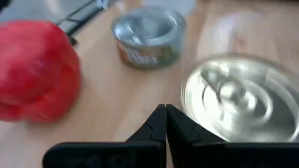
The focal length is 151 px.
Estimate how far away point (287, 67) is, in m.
0.166
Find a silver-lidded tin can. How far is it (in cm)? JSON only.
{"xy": [238, 100], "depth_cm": 13.3}
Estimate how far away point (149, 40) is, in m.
0.150
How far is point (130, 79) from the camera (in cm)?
16.6
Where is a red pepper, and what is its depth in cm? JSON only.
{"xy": [38, 70], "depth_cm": 10.5}
